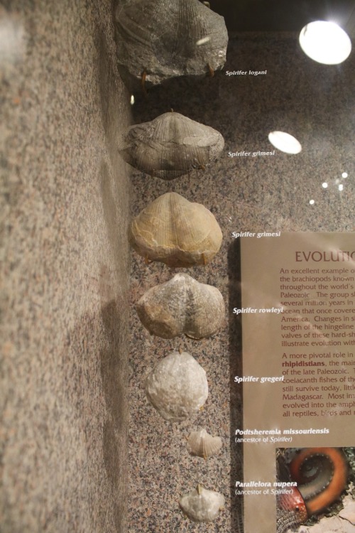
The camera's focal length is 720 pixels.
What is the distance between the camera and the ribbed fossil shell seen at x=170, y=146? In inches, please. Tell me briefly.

Roughly 21.0 inches.

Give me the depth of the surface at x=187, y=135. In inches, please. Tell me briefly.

21.0 inches from the camera.

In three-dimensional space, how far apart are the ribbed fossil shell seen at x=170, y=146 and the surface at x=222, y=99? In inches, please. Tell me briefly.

Roughly 3.8 inches.

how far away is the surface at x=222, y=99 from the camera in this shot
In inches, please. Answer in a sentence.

It's roughly 23.8 inches from the lens.

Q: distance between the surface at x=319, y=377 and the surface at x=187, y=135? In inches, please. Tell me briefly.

Best guess: 8.5 inches.

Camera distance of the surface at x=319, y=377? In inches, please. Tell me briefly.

Depth: 22.6 inches.

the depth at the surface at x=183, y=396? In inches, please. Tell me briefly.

Roughly 20.8 inches from the viewpoint.

